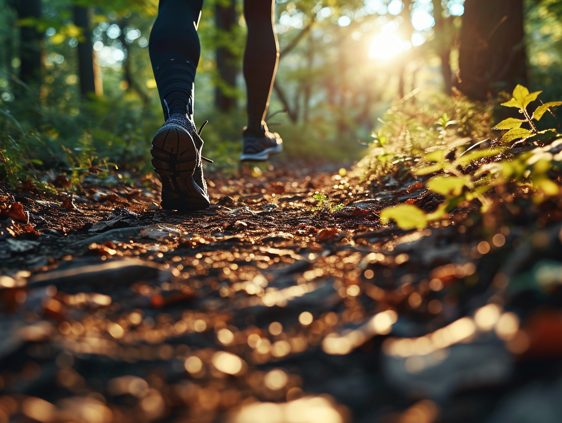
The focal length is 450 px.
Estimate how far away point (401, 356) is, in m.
0.496
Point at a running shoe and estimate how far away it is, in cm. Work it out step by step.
Position in the image: (180, 164)
Edge pixels: (172, 114), (187, 210)
Apparent size = √((187 - 172)² + (210 - 114)²) = 97 px
True size ≈ 22.0 cm
Distance = focal length · true size / apparent size = 450 · 22.0 / 97 = 102.1 cm
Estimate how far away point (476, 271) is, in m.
0.567
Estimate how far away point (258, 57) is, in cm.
132.7
